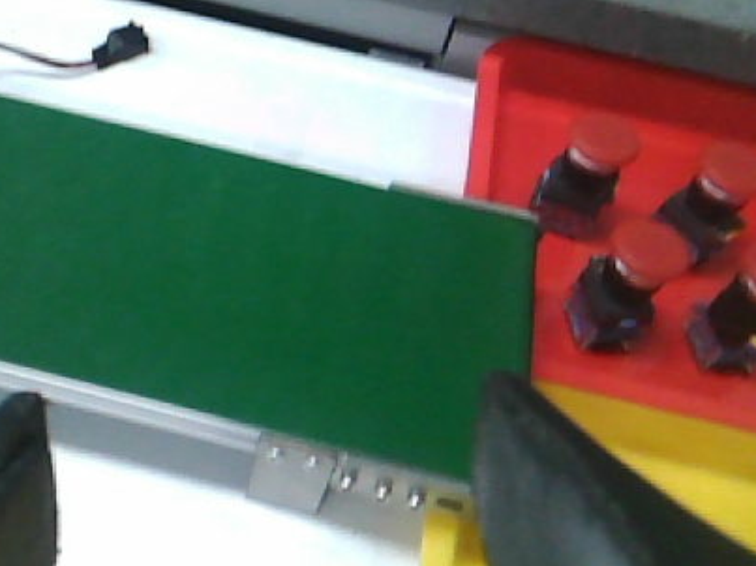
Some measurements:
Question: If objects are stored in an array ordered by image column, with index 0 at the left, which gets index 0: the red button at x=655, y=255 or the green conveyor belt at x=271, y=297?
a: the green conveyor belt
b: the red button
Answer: a: the green conveyor belt

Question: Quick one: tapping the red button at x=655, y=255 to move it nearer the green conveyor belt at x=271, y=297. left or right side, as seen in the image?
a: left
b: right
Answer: b: right

